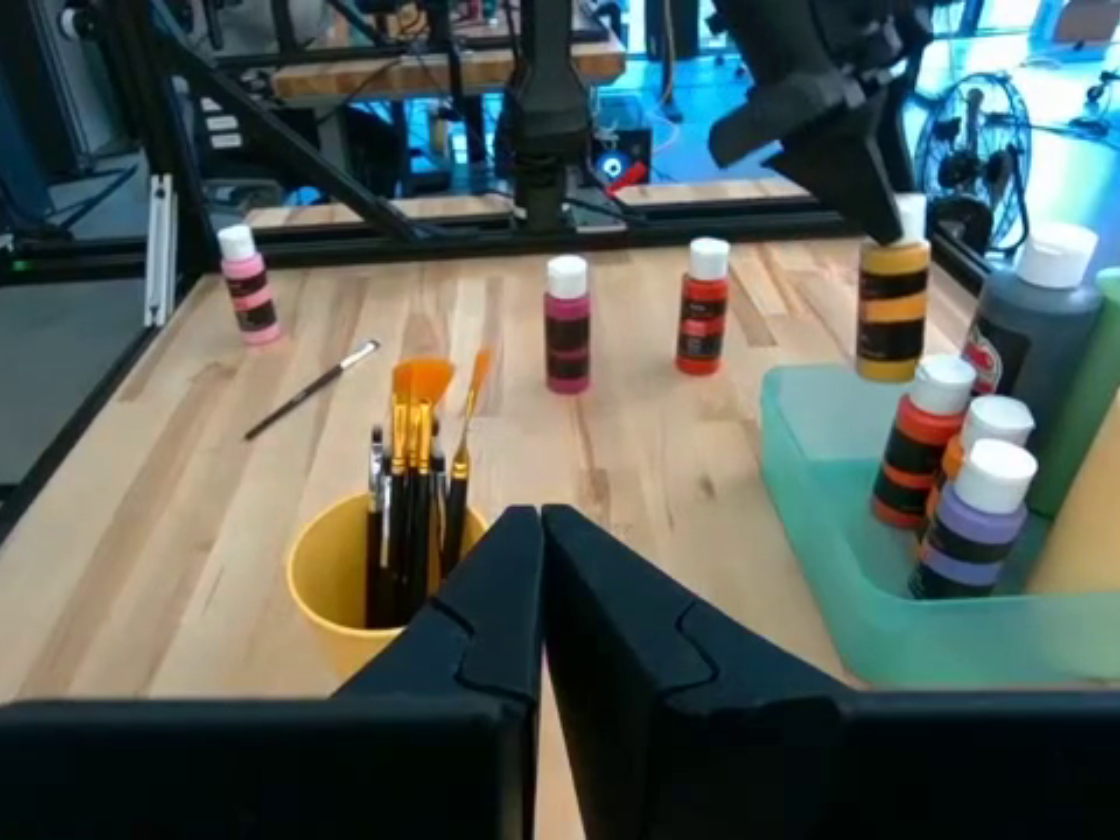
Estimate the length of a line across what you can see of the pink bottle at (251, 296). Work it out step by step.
True span ≈ 10.1 cm
Endpoints: (230, 226), (266, 342)
Span in pixels = √((266 - 230)² + (342 - 226)²) = 121 px
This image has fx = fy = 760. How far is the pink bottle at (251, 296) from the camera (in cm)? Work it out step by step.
Distance = focal length × true span / span in pixels = 760 × 10.1 / 121 = 63.4 cm
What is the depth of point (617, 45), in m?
1.643
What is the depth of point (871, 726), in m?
0.036
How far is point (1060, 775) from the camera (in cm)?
3.4
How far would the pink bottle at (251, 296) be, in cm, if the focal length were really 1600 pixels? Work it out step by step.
Distance = focal length × true span / span in pixels = 1600 × 10.1 / 121 = 133.6 cm
